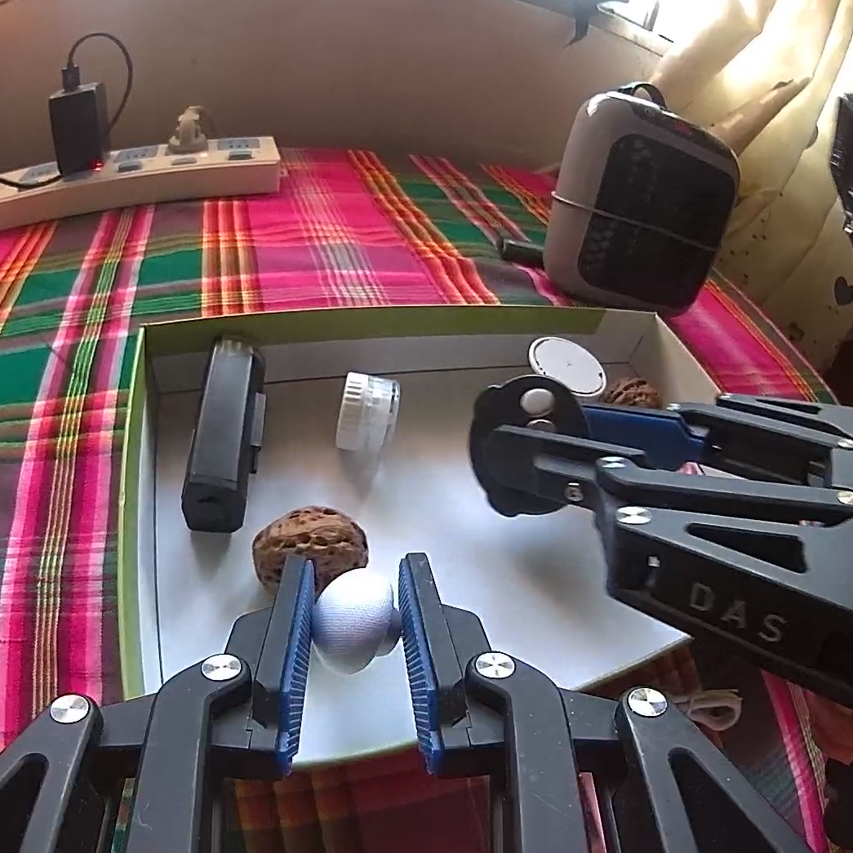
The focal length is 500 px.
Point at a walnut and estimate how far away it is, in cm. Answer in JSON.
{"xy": [319, 533], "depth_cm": 13.2}
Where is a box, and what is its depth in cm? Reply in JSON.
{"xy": [532, 573], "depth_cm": 15.9}
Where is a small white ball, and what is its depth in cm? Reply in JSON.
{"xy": [355, 618], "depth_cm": 10.8}
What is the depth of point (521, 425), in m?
0.160
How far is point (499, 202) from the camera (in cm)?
38.3
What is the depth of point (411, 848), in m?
0.101
